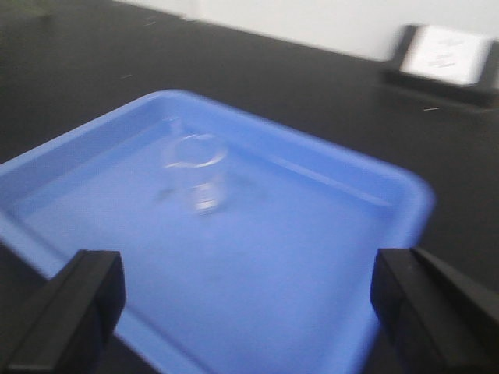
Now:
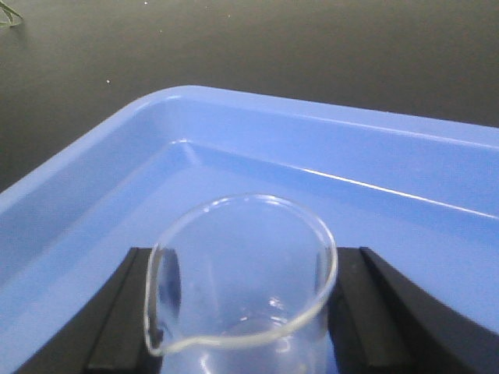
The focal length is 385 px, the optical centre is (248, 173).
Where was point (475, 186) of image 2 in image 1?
[293, 148]
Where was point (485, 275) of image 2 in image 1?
[287, 181]
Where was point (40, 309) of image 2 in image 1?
[93, 170]
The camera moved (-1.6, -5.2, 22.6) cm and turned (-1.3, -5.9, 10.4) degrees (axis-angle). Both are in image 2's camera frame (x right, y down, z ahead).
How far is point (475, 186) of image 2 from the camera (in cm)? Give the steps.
In image 1: (293, 148)
Lens distortion: small
Corrected for the turn = (293, 148) rotated by (1.3, 5.9, -10.4) degrees = (328, 127)
Parallax in x = 328 - 475 = -147 px
Pixels from centre = 328 - 248 = 80 px
Depth = (focal length * move right - pixels from centre * move ahead) / parallax = (385 * (-1.6) - 80 * 22.6) / (-147) = (-616 - 1808) / (-147) = -2424 / (-147) = 16.5 cm
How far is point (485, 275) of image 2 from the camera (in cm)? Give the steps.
In image 1: (287, 181)
Lens distortion: small
Corrected for the turn = (287, 181) rotated by (1.3, 5.9, -10.4) degrees = (327, 161)
Parallax in x = 327 - 485 = -158 px
Pixels from centre = 327 - 248 = 79 px
Depth = (focal length * move right - pixels from centre * move ahead) / parallax = (385 * (-1.6) - 79 * 22.6) / (-158) = (-616 - 1785.4) / (-158) = -2401.4 / (-158) = 15.2 cm
